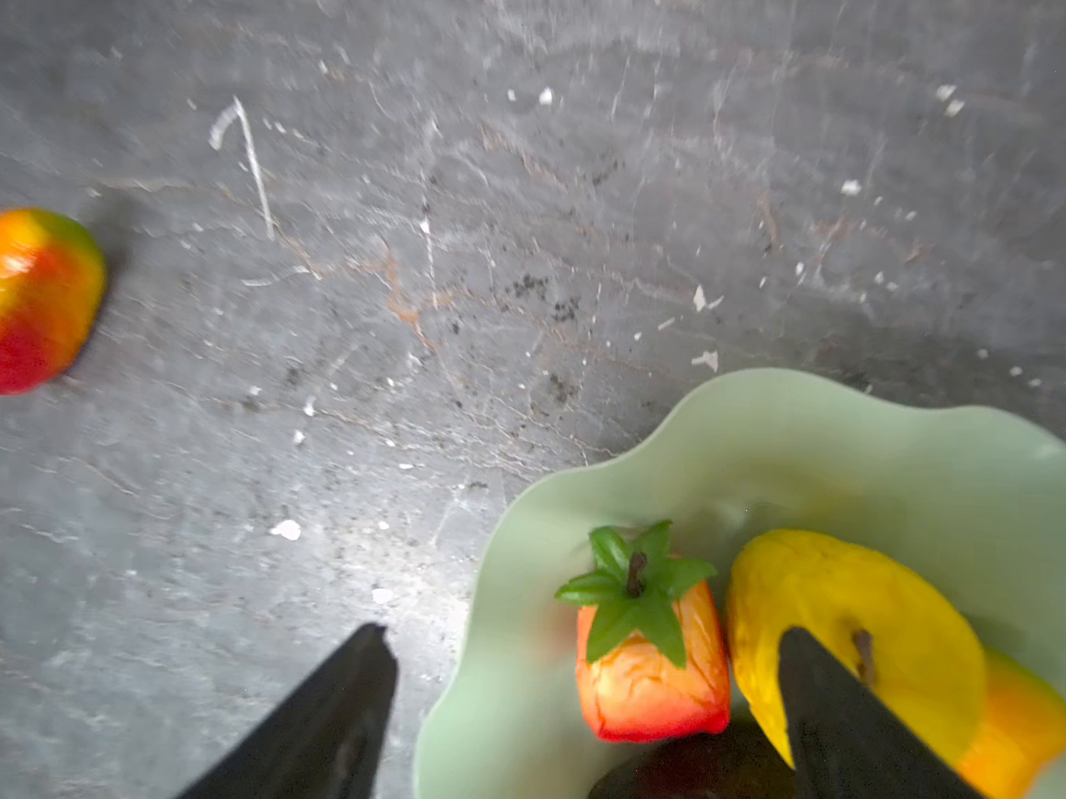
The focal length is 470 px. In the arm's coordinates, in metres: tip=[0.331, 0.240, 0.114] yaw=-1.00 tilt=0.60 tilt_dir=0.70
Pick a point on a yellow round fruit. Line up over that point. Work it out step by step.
Yellow round fruit: at (851, 596)
Going straight down, the gripper lands at: (617, 577)
Offset right in the picture ≈ 0.064 m
Offset up in the picture ≈ -0.001 m
Picture right, in the arm's axes = (cos(yaw), sin(yaw)) = (cos(-1.00), sin(-1.00)) = (0.540, -0.841)
Picture up, in the arm's axes = (-sin(yaw), cos(yaw)) = (0.841, 0.540)
Move = offset right × picture right + offset up × picture up = 0.064 × (0.540, -0.841) + (-0.001) × (0.841, 0.540) = (0.034, -0.054) m
New position = tip + move = (0.331, 0.240) + (0.034, -0.054) = (0.365, 0.186) m
Length of the move = √(0.034² + (-0.054)²) = 0.064 m
Lined up before the move (within 0.02 m)? 0.064 ≥ 0.02, so no
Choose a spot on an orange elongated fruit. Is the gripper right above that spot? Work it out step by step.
Orange elongated fruit: at (1019, 730)
Going straight down, the gripper lands at: (617, 577)
Offset right in the picture ≈ 0.109 m
Offset up in the picture ≈ -0.033 m
Picture right, in the arm's axes = (cos(yaw), sin(yaw)) = (cos(-1.00), sin(-1.00)) = (0.540, -0.841)
Picture up, in the arm's axes = (-sin(yaw), cos(yaw)) = (0.841, 0.540)
Move = offset right × picture right + offset up × picture up = 0.109 × (0.540, -0.841) + (-0.033) × (0.841, 0.540) = (0.031, -0.109) m
New position = tip + move = (0.331, 0.240) + (0.031, -0.109) = (0.362, 0.131) m
Length of the move = √(0.031² + (-0.109)²) = 0.113 m
Lined up (within 0.02 m)? 0.113 ≥ 0.02, so no
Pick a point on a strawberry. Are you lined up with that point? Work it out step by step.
Strawberry: at (644, 670)
Going straight down, the gripper lands at: (617, 577)
Offset right in the picture ≈ 0.008 m
Offset up in the picture ≈ -0.022 m
Picture right, in the arm's axes = (cos(yaw), sin(yaw)) = (cos(-1.00), sin(-1.00)) = (0.540, -0.841)
Picture up, in the arm's axes = (-sin(yaw), cos(yaw)) = (0.841, 0.540)
Move = offset right × picture right + offset up × picture up = 0.008 × (0.540, -0.841) + (-0.022) × (0.841, 0.540) = (-0.014, -0.019) m
New position = tip + move = (0.331, 0.240) + (-0.014, -0.019) = (0.317, 0.221) m
Length of the move = √((-0.014)² + (-0.019)²) = 0.024 m
Lined up (within 0.02 m)? 0.024 ≥ 0.02, so no
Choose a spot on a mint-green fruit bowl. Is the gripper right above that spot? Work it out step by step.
Mint-green fruit bowl: at (1034, 481)
Going straight down, the gripper lands at: (617, 577)
Offset right in the picture ≈ 0.114 m
Offset up in the picture ≈ 0.029 m
Picture right, in the arm's axes = (cos(yaw), sin(yaw)) = (cos(-1.00), sin(-1.00)) = (0.540, -0.841)
Picture up, in the arm's axes = (-sin(yaw), cos(yaw)) = (0.841, 0.540)
Move = offset right × picture right + offset up × picture up = 0.114 × (0.540, -0.841) + 0.029 × (0.841, 0.540) = (0.086, -0.080) m
New position = tip + move = (0.331, 0.240) + (0.086, -0.080) = (0.417, 0.160) m
Length of the move = √(0.086² + (-0.080)²) = 0.117 m
Lined up (within 0.02 m)? 0.117 ≥ 0.02, so no
